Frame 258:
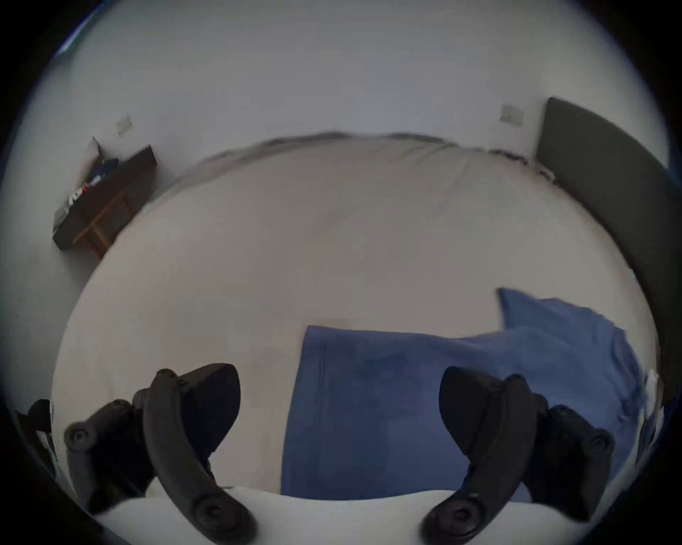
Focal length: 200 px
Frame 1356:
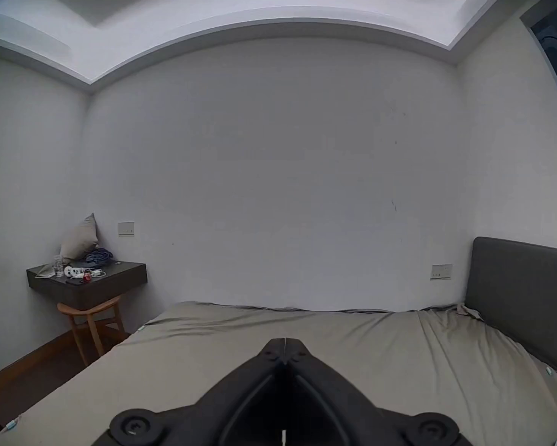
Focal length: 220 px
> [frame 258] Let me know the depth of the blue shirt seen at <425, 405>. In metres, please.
0.135
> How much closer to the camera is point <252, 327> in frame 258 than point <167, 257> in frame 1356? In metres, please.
1.112
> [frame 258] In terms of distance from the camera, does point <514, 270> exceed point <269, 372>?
Yes.
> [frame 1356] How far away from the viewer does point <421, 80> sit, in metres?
1.093
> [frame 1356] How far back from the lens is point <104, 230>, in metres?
1.358
